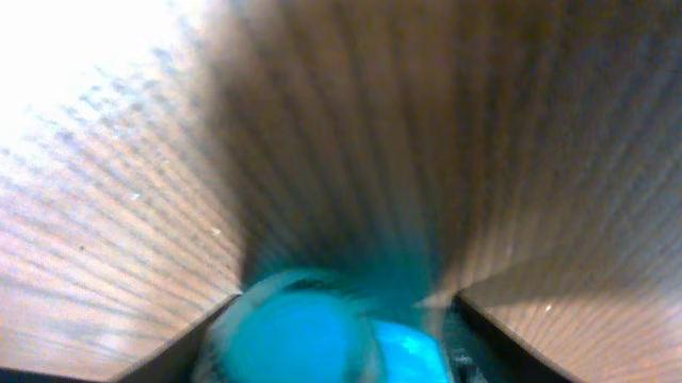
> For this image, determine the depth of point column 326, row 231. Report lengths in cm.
6.7 cm.
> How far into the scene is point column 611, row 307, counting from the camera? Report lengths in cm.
9.9 cm.
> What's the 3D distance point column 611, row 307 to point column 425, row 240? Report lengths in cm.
7.2 cm.
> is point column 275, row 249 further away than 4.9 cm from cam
Yes.
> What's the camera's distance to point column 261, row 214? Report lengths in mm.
63 mm.
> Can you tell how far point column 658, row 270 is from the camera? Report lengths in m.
0.078 m.
